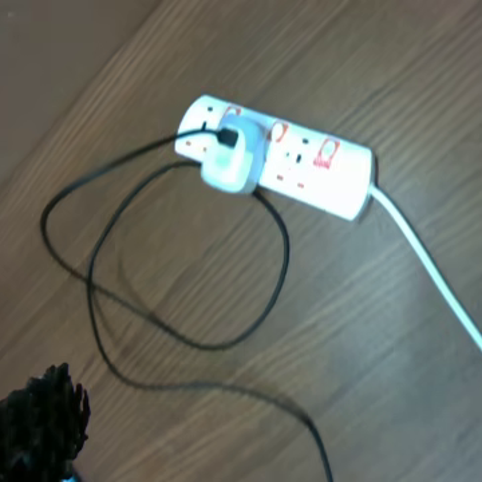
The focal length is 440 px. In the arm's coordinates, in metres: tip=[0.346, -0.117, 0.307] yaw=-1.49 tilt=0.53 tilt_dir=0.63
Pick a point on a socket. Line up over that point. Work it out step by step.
Socket: pixel (317, 166)
Going straight down, the gripper lands at: (406, 284)
Error right in the picture: about -0.078 m
Error up in the picture: about 0.108 m
Picture right, in the arm's axes = (cos(yaw), sin(yaw)) = (cos(-1.49), sin(-1.49)) = (0.081, -0.997)
Picture up, in the arm's axes = (-sin(yaw), cos(yaw)) = (0.997, 0.081)
Move = error right * picture right + error up * picture up = -0.078 * (0.081, -0.997) + 0.108 * (0.997, 0.081) = (0.101, 0.087) m
Target = tip + move = (0.346, -0.117) + (0.101, 0.087) = (0.447, -0.030) m
Distance to move = sqrt(0.101^2 + 0.087^2) = 0.133 m
Already lined up (within 0.02 m)? 0.133 >= 0.02, so no
